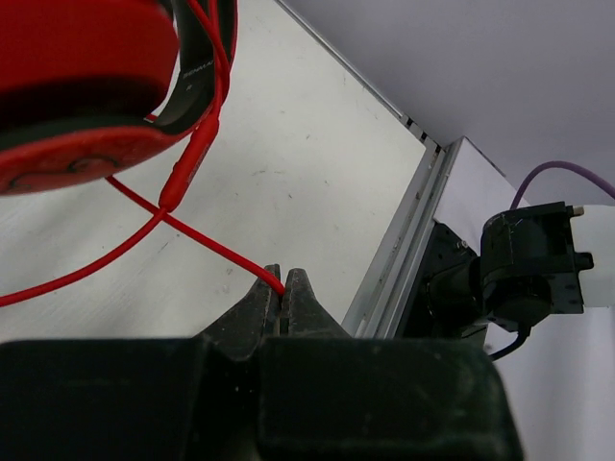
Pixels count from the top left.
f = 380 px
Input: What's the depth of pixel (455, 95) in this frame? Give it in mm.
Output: Somewhere near 529 millimetres.
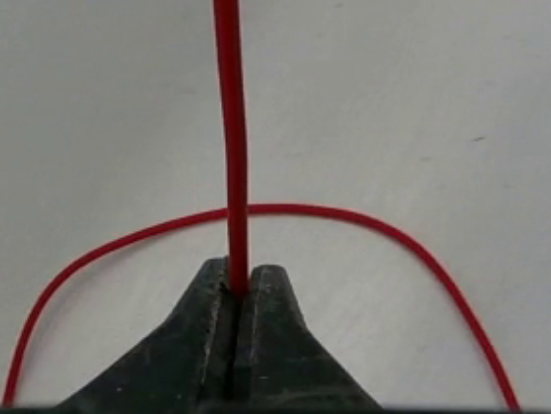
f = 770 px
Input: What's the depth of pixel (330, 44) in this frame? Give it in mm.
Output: Somewhere near 273 millimetres.
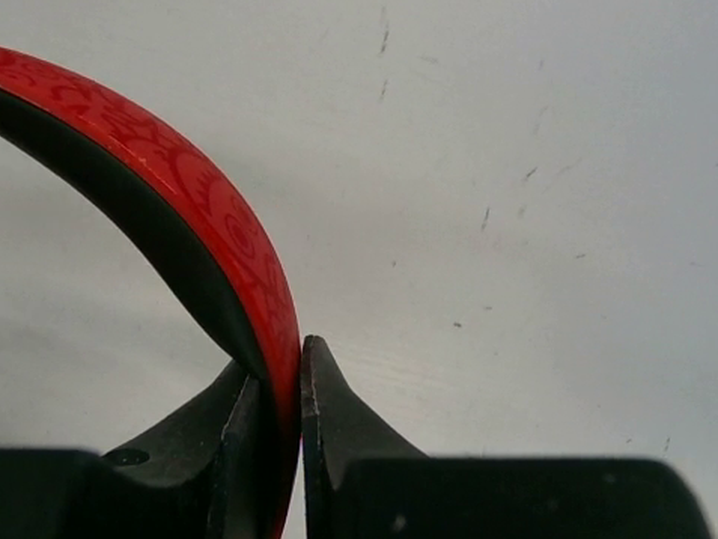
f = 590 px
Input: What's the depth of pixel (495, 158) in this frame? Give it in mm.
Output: Somewhere near 384 millimetres.
